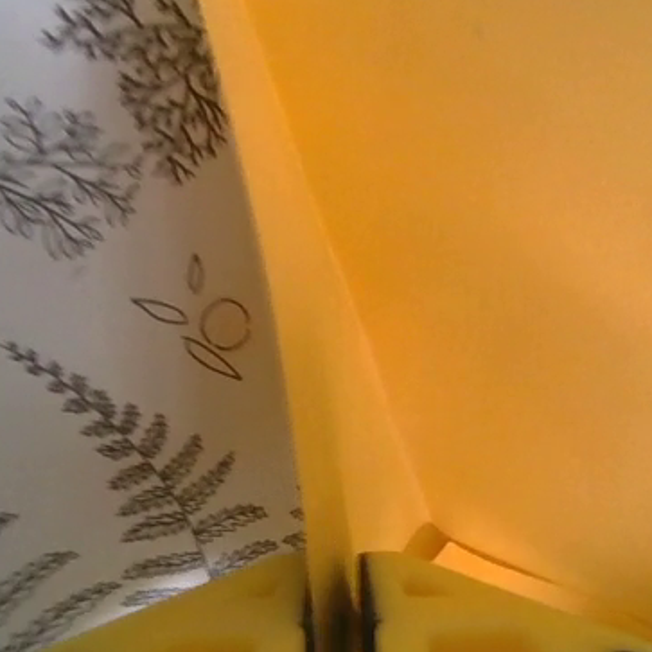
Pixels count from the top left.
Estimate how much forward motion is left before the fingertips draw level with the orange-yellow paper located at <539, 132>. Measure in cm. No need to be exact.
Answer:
around 2 cm
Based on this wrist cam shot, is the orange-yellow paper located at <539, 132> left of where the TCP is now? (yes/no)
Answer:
no
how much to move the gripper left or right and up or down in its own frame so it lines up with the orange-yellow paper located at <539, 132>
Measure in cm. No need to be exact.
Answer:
3 cm right and 6 cm up
